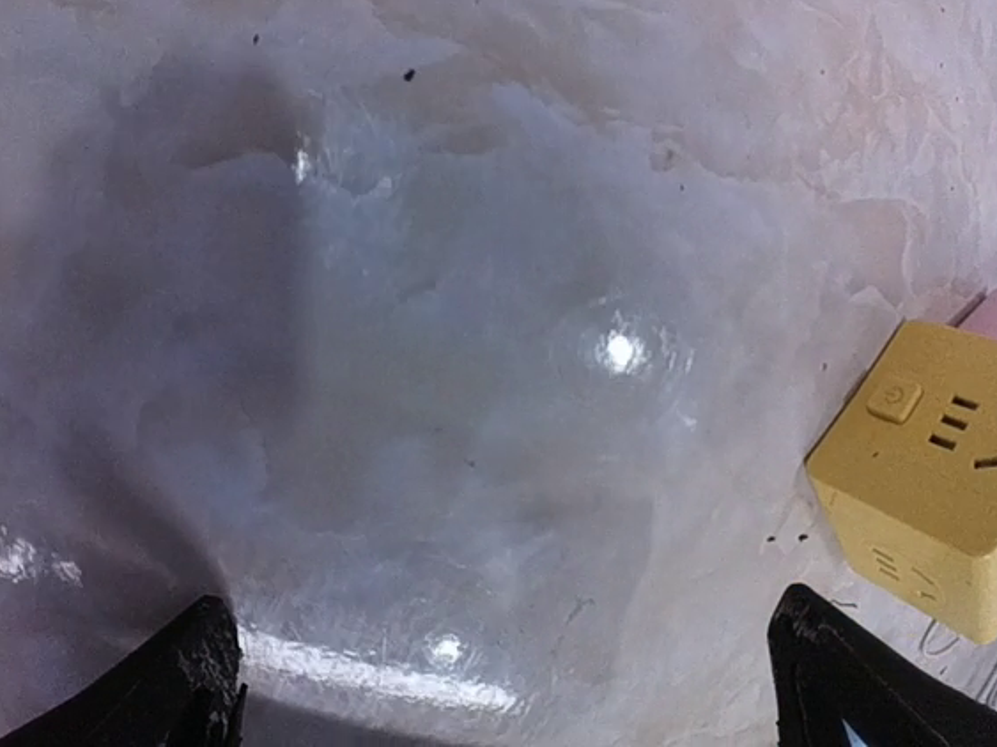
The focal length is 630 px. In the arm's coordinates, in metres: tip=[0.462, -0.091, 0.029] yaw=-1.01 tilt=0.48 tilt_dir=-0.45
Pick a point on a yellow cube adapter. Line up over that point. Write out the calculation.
Yellow cube adapter: pixel (935, 468)
Where the gripper would land: (455, 569)
Gap right in the picture ≈ 0.105 m
Gap up in the picture ≈ 0.008 m
Picture right, in the arm's axes = (cos(yaw), sin(yaw)) = (cos(-1.01), sin(-1.01)) = (0.532, -0.847)
Picture up, in the arm's axes = (-sin(yaw), cos(yaw)) = (0.847, 0.532)
Move = gap right * picture right + gap up * picture up = 0.105 * (0.532, -0.847) + 0.008 * (0.847, 0.532) = (0.063, -0.085) m
Goal = tip + move = (0.462, -0.091) + (0.063, -0.085) = (0.525, -0.176) m
Distance to move = sqrt(0.063^2 + (-0.085)^2) = 0.106 m
Lined up before moving (within 0.02 m)? 0.106 >= 0.02, so no
